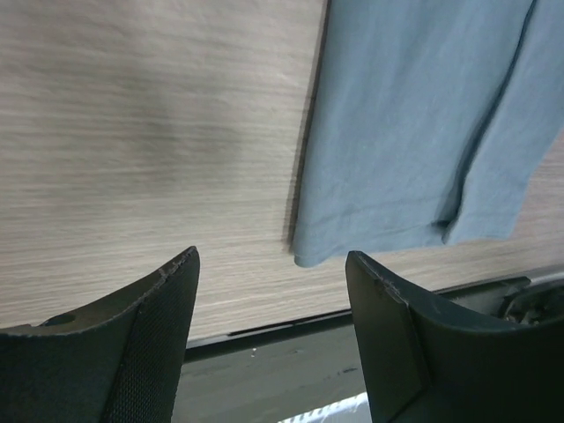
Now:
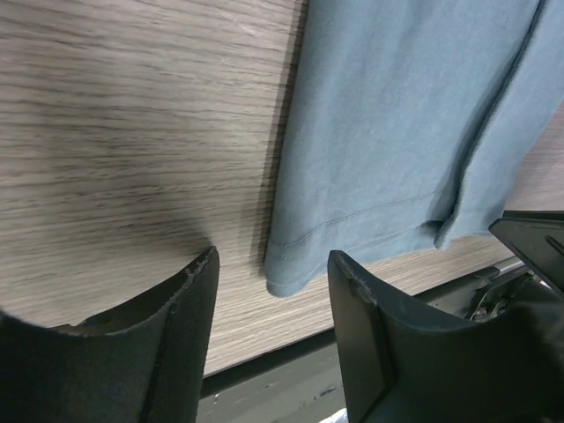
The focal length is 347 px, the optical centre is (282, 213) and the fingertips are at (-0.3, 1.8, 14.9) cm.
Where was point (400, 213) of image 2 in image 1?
[408, 211]
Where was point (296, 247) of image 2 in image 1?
[316, 229]
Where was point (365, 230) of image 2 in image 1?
[376, 222]
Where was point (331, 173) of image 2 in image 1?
[344, 174]
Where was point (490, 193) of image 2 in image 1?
[500, 200]
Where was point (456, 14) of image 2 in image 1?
[443, 55]
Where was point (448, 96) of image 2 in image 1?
[444, 116]
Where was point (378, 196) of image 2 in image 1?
[386, 194]
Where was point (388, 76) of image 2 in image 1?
[386, 102]
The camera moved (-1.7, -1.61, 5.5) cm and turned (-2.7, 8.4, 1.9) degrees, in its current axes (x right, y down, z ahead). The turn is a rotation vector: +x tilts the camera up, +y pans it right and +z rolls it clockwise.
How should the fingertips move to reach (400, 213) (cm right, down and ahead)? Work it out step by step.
Match in image 1: (408, 211)
Lens distortion: small
Corrected for the turn = (408, 211) rotated by (2.7, -8.4, -1.9) degrees = (353, 192)
Parallax in x = 353 - 400 = -47 px
Pixels from centre = 353 - 282 = 71 px
Depth = (focal length * move right - pixels from centre * move ahead) / parallax = (347 * (-1.7) - 71 * 5.5) / (-47) = (-589.9 - 390.5) / (-47) = -980.4 / (-47) = 20.9 cm
Right of the camera = (x - centre x) * depth / focal length = (400 - 282) * 20.9 / 347 = 7.1 cm
Down from the camera = (y - centre y) * depth / focal length = (213 - 213) * 20.9 / 347 = 0.0 cm
Offset = (right, down, depth) - fingertips = (7.1, 0.0, 20.9) - (-0.3, 1.8, 14.9) = (7.4, -1.8, 6.0) cm
Is that point where the fingertips would close? no
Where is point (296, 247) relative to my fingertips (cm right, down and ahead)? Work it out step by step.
Match in image 1: (316, 229)
Lens distortion: small
Corrected for the turn = (316, 229) rotated by (2.7, -8.4, -1.9) degrees = (265, 212)
Parallax in y = 212 - 247 = -35 px
Pixels from centre = 212 - 213 = -1 px
Depth = (focal length * move down - pixels from centre * move ahead) / parallax = (347 * (-1.61) - (-1) * 5.5) / (-35) = (-558.67 - (-5.5)) / (-35) = -553.17 / (-35) = 15.8 cm
Right of the camera = (x - centre x) * depth / focal length = (296 - 282) * 15.8 / 347 = 0.6 cm
Down from the camera = (y - centre y) * depth / focal length = (247 - 213) * 15.8 / 347 = 1.5 cm
Offset = (right, down, depth) - fingertips = (0.6, 1.5, 15.8) - (-0.3, 1.8, 14.9) = (0.9, -0.3, 0.9) cm
Is that point where the fingertips would close? maybe
